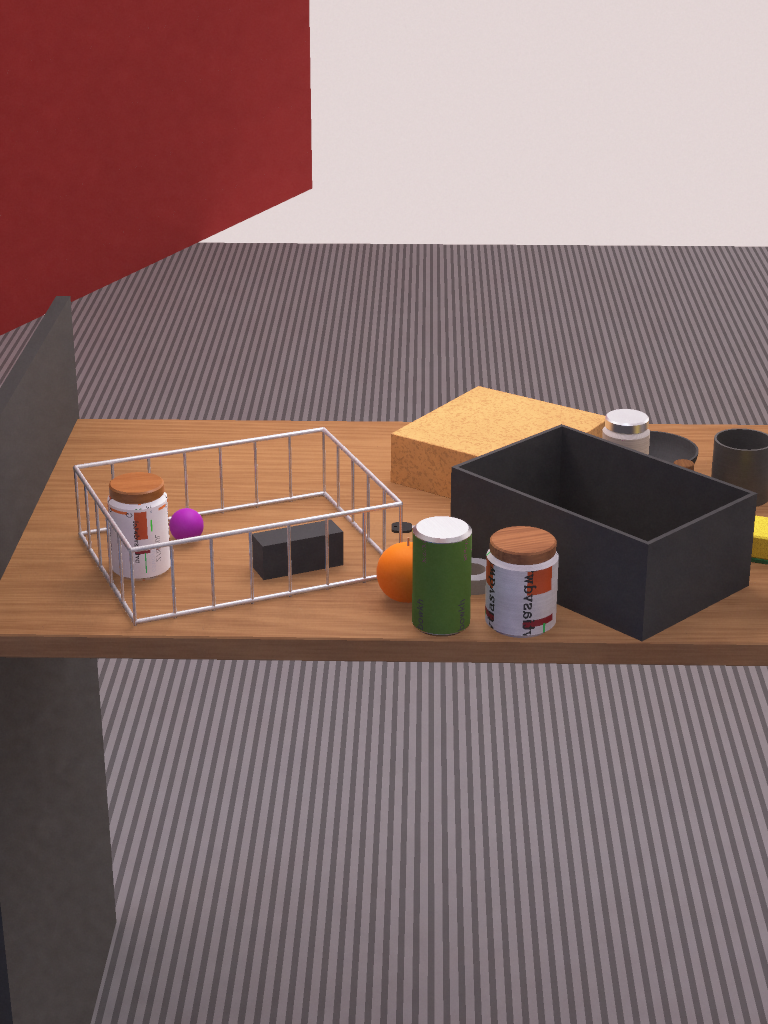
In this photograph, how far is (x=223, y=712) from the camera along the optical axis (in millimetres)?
3665

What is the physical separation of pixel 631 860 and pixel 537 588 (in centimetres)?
131.9

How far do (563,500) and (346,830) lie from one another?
1147 mm

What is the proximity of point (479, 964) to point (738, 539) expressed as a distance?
43.58 inches

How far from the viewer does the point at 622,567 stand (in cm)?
203.6

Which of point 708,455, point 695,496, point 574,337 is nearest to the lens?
point 695,496

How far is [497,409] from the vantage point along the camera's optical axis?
250.3cm

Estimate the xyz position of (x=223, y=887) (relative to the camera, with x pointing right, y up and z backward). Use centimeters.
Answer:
(-27.5, -64.2, -313.4)

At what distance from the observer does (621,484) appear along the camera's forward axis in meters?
2.268

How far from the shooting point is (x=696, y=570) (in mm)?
2082

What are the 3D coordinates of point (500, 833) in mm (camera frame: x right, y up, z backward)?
(209, -576, -3281)

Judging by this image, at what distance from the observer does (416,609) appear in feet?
6.748

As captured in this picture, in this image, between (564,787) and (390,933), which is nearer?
(390,933)

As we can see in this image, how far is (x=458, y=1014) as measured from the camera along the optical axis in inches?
111.66

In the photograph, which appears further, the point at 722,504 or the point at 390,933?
the point at 390,933

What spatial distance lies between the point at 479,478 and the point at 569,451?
198mm

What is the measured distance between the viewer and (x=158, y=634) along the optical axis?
206.2 cm

